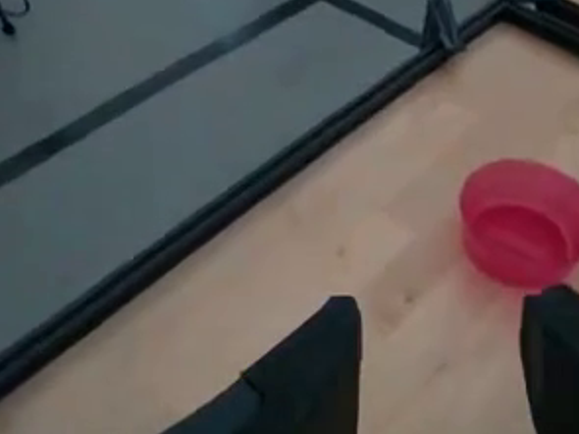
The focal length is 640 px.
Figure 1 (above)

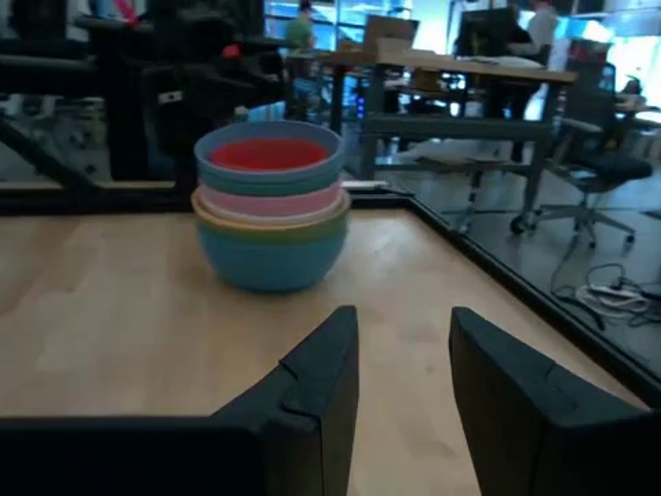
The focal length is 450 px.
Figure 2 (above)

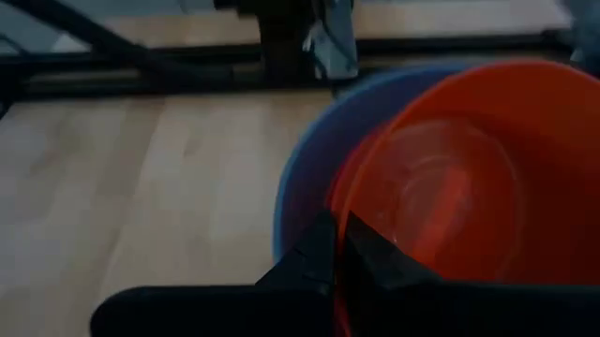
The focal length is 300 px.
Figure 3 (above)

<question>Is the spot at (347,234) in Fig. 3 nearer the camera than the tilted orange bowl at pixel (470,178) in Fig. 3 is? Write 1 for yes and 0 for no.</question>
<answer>1</answer>
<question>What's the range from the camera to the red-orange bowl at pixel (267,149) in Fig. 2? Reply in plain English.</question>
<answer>About 0.53 m from the camera.</answer>
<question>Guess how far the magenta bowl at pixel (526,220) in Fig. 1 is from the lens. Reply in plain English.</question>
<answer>I'd say 0.55 m.</answer>
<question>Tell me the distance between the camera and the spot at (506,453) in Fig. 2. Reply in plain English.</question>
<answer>The spot at (506,453) in Fig. 2 sits about 0.07 m away.</answer>
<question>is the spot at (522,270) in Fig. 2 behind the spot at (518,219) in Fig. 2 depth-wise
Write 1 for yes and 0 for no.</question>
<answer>0</answer>
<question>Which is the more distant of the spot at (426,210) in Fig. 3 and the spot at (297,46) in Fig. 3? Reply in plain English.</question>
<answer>Farther: the spot at (297,46) in Fig. 3</answer>
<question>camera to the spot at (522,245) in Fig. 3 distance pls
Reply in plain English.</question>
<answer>I'd estimate 0.15 m.</answer>
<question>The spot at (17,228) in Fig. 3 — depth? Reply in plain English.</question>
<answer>Roughly 0.30 m.</answer>
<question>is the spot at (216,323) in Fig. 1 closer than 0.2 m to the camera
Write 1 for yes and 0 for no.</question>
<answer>0</answer>
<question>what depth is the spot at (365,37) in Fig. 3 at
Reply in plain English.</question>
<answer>0.41 m.</answer>
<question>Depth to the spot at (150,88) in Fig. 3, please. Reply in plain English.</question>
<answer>Estimated at 0.38 m.</answer>
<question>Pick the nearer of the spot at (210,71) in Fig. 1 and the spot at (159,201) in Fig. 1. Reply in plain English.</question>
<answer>The spot at (159,201) in Fig. 1 is nearer.</answer>
